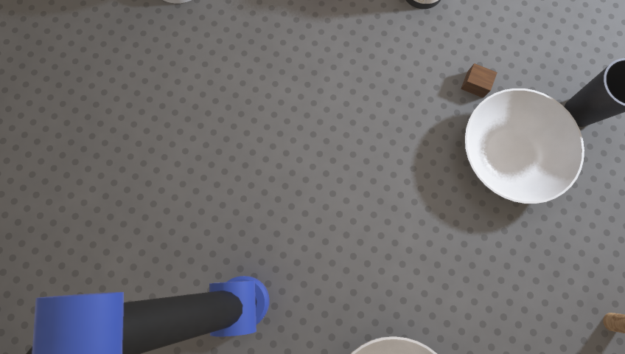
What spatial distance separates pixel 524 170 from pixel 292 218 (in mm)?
356

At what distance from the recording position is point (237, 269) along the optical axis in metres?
0.642

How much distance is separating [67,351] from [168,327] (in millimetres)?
97

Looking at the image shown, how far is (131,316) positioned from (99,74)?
19.58 inches

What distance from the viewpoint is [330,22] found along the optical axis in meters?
0.726

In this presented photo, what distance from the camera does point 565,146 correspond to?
26.05 inches

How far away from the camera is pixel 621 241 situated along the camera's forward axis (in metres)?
0.661

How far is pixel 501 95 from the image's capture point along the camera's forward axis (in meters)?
0.661

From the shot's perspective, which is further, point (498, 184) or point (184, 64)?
point (184, 64)

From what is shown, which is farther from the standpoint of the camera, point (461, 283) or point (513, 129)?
point (513, 129)

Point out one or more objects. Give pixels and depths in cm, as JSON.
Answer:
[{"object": "block", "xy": [479, 80], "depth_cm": 67.8}, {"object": "cup", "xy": [599, 96], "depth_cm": 60.8}, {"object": "bowl", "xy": [524, 145], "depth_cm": 68.5}]

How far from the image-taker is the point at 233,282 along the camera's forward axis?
50.5 centimetres

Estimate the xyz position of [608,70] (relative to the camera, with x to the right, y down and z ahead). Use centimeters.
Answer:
(41.0, -14.7, 62.1)

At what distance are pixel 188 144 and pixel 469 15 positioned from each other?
49.7 cm

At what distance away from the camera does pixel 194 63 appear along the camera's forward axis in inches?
27.84

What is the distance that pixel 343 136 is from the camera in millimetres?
686

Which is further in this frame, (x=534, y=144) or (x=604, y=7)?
(x=604, y=7)

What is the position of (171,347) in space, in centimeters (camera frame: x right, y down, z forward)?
(-19.5, 23.5, 61.9)
